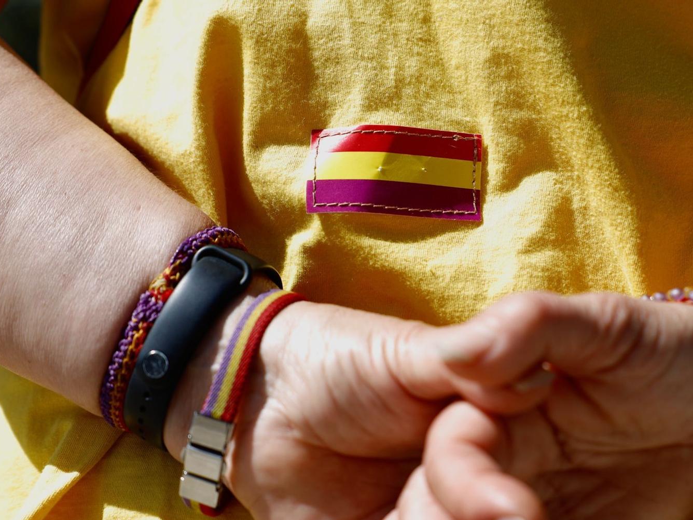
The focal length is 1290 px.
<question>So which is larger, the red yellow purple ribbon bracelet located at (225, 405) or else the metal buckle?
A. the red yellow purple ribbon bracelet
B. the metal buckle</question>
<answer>A</answer>
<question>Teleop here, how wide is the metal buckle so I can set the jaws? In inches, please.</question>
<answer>0.5 in</answer>
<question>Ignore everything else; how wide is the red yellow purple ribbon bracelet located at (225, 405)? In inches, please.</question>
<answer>0.4 in</answer>
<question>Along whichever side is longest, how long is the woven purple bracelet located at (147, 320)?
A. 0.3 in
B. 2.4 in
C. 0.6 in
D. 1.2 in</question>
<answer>B</answer>
